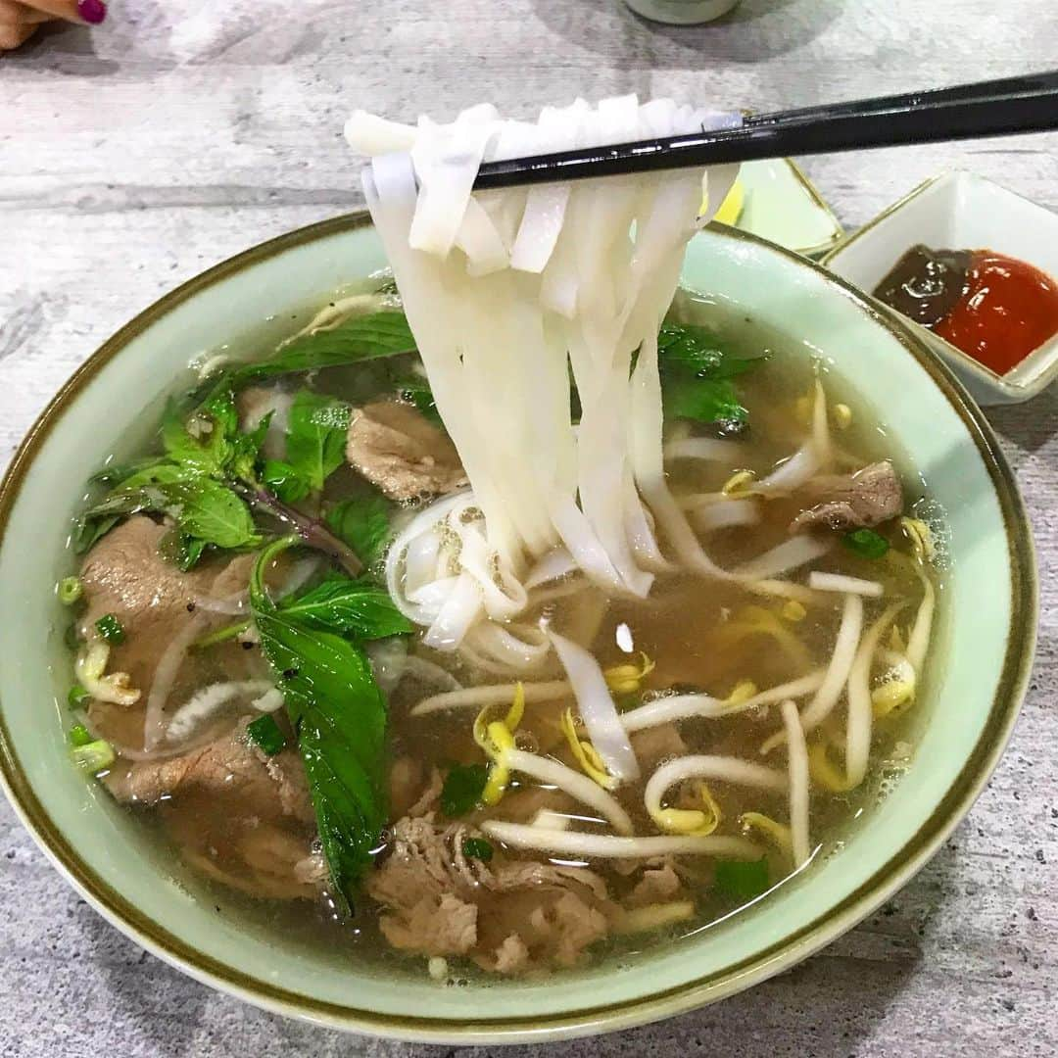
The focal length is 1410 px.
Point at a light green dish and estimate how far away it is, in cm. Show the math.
Position in the image: (786, 208)
Edge pixels: (742, 168), (831, 248)
Apparent span = sqrt((831 - 742)^2 + (248 - 168)^2) = 120 px
True span: about 3.3 cm
Distance = focal length * true span / apparent span = 1410 * 3.3 / 120 = 38.8 cm
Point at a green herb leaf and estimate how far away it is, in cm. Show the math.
Position in the image: (329, 727)
Edge pixels: (275, 543), (352, 898)
Apparent span = sqrt((352 - 275)^2 + (898 - 543)^2) = 363 px
True span: about 7.2 cm
Distance = focal length * true span / apparent span = 1410 * 7.2 / 363 = 28.0 cm
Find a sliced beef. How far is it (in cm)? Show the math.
Position in the image: (484, 902)
Edge pixels: (371, 875), (606, 930)
Apparent span = sqrt((606 - 371)^2 + (930 - 875)^2) = 241 px
True span: about 4.5 cm
Distance = focal length * true span / apparent span = 1410 * 4.5 / 241 = 26.3 cm
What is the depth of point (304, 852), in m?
0.274
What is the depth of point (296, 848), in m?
0.274
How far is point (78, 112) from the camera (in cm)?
46.4
